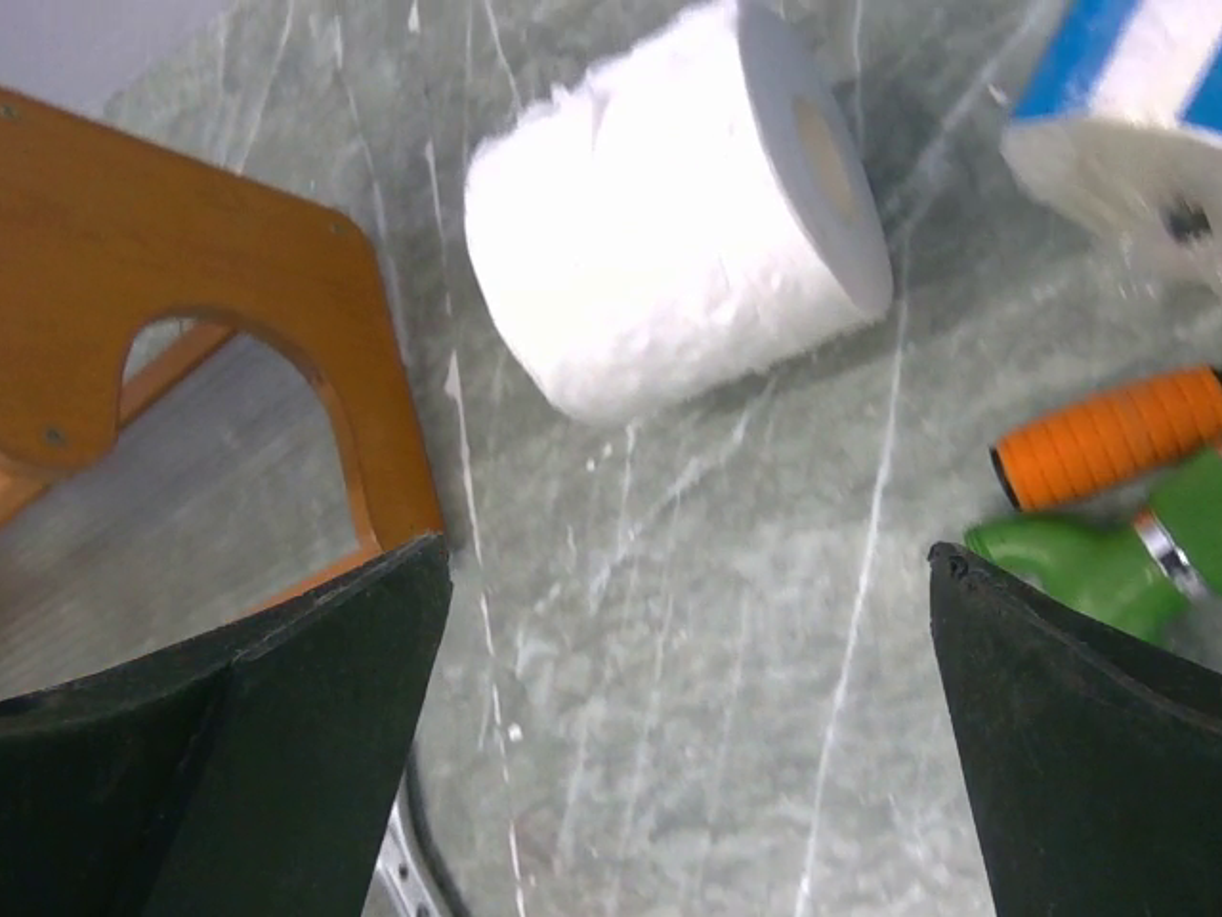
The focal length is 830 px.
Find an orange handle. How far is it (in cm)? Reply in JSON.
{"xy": [1140, 425], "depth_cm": 23.1}
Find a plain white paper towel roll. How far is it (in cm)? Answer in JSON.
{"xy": [678, 256], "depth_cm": 22.8}
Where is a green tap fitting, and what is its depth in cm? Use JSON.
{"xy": [1213, 543], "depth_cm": 21.0}
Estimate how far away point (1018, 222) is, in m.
0.274
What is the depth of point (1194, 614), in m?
0.242
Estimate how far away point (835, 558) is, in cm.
29.7
